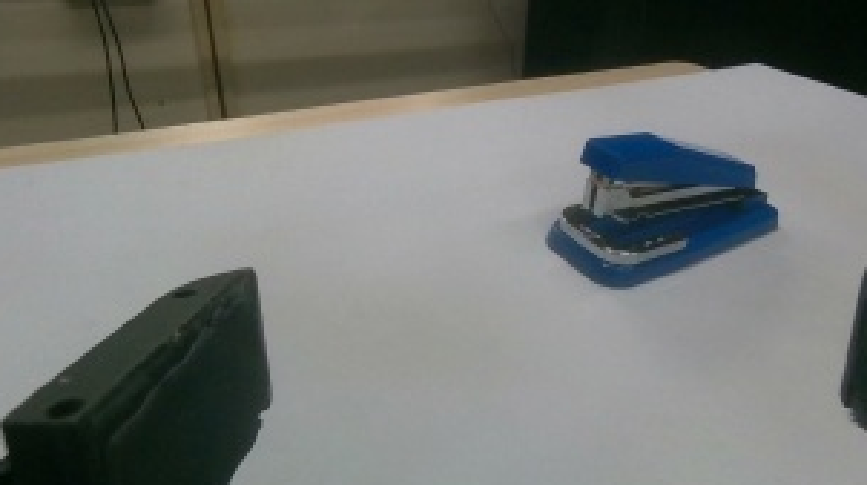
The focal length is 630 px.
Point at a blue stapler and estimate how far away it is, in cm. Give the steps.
Pixel: (676, 205)
Opposite edges: (549, 238), (741, 161)
Span in the image = sqrt((741 - 549)^2 + (238 - 161)^2) = 207 px
True span ≈ 11.0 cm
Depth = focal length * true span / span in the image = 630 * 11.0 / 207 = 33.5 cm
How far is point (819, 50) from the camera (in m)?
0.952
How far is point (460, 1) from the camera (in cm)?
171.7
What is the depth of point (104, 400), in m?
0.057
